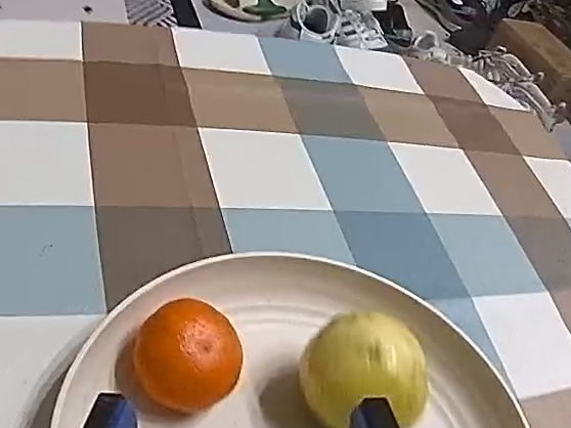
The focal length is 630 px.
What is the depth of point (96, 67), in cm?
37.6
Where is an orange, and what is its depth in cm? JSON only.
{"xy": [185, 358], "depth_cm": 22.2}
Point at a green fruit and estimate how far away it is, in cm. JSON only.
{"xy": [366, 353], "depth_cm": 22.7}
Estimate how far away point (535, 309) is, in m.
0.341
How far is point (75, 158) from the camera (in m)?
0.319
